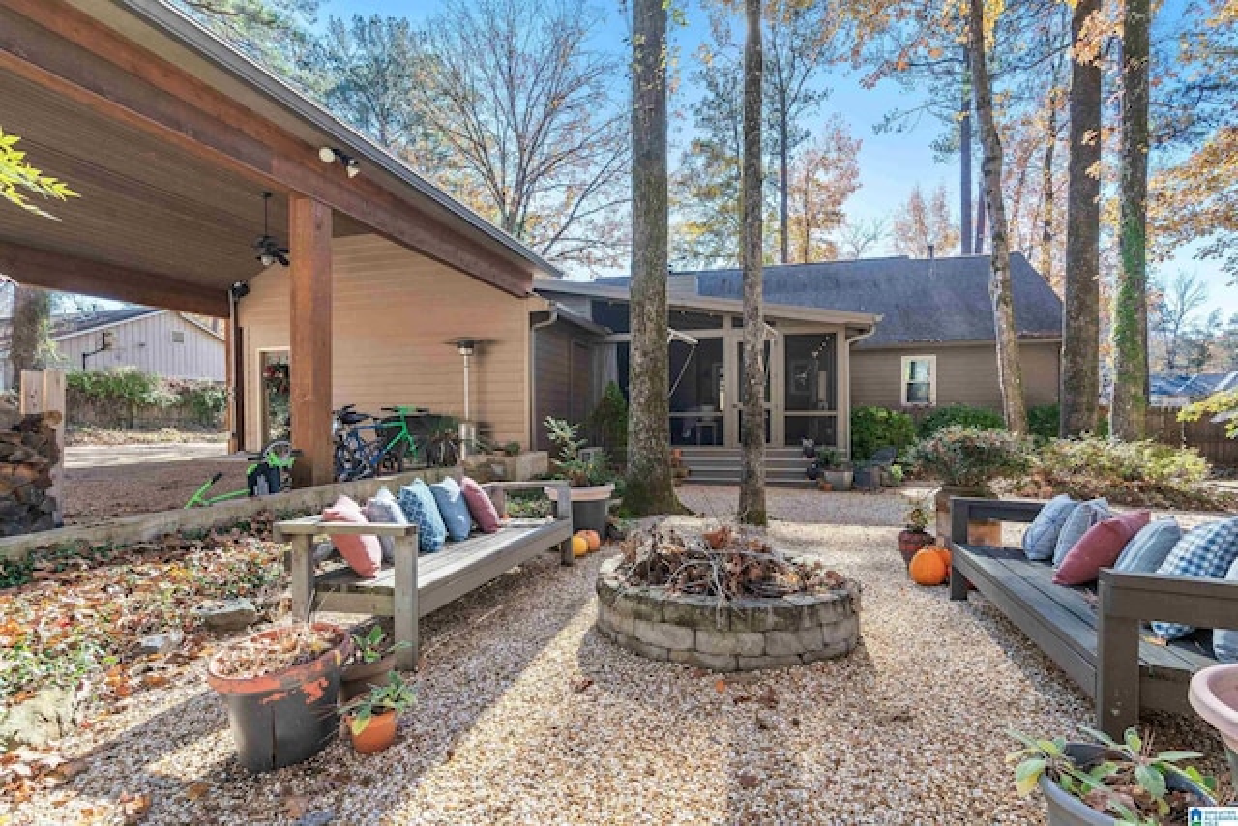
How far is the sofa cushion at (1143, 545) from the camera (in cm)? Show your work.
Opposite edges: (1170, 517), (1131, 572)
True span ≈ 27.4 cm
Apparent span = √((1170 - 1131)² + (572 - 517)²) = 67 px
Focal length ≈ 590 px
Depth = focal length × true span / apparent span = 590 × 27.4 / 67 = 241.3 cm
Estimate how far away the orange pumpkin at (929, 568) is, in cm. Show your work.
Opposite edges: (907, 566), (950, 565)
True span ≈ 30.4 cm
Apparent span = √((950 - 907)² + (566 - 565)²) = 43 px
Depth = focal length × true span / apparent span = 590 × 30.4 / 43 = 417.1 cm
